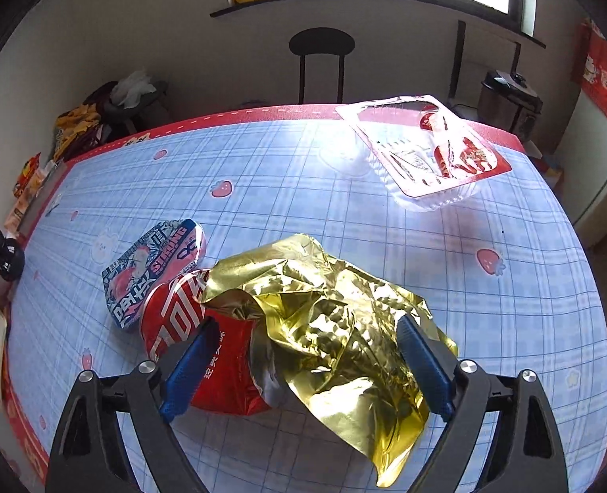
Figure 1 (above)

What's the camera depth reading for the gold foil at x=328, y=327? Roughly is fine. 4 inches
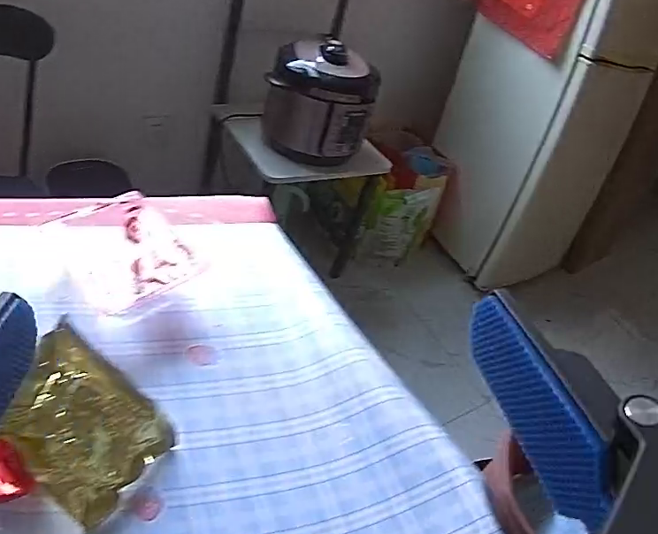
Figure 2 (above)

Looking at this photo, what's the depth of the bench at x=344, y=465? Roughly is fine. 17 inches
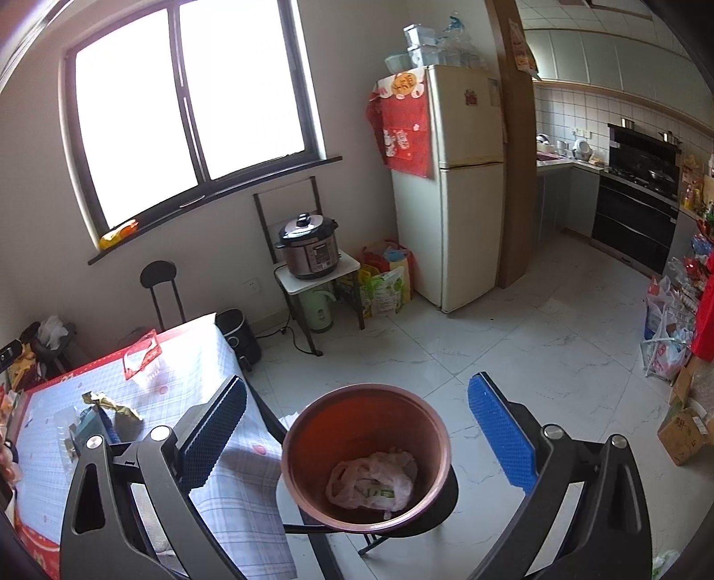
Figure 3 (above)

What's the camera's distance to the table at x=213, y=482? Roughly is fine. 11 inches
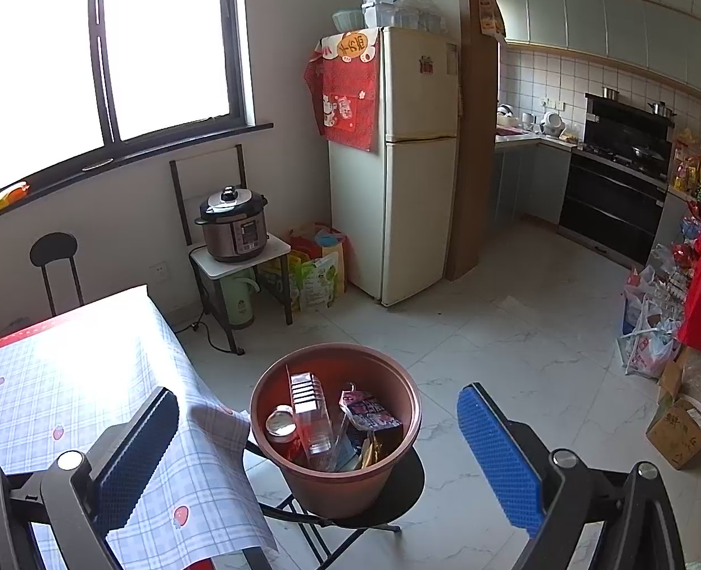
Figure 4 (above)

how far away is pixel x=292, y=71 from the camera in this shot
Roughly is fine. 60 inches
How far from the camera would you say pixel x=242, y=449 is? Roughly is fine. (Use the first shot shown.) 5 inches
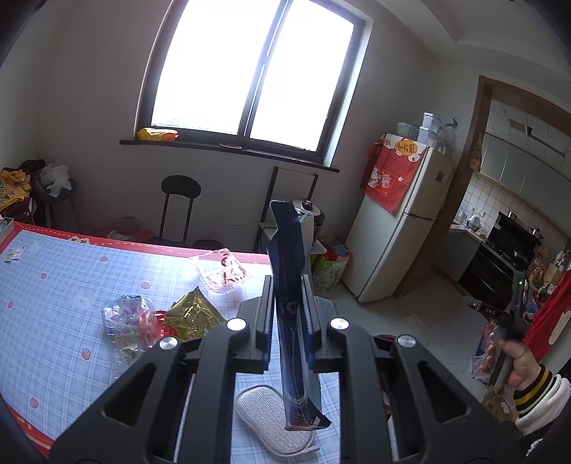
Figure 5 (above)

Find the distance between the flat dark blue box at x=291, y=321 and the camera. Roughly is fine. 4 inches
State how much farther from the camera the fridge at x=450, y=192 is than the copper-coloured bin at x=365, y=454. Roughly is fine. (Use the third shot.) 26 inches
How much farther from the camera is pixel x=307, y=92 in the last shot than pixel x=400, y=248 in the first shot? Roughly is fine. 50 inches
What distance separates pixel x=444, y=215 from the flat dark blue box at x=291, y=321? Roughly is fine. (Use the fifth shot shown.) 80 inches
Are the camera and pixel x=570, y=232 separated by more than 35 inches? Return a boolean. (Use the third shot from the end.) true
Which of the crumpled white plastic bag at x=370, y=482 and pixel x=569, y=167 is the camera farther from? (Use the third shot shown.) pixel x=569, y=167
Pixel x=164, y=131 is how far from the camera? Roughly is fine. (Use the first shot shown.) 15 inches
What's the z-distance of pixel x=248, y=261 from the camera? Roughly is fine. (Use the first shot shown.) 4 inches
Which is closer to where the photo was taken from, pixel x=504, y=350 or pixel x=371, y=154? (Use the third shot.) pixel x=504, y=350
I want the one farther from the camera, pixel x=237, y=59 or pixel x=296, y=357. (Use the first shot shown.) pixel x=237, y=59
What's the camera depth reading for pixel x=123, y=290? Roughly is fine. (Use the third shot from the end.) 45 inches
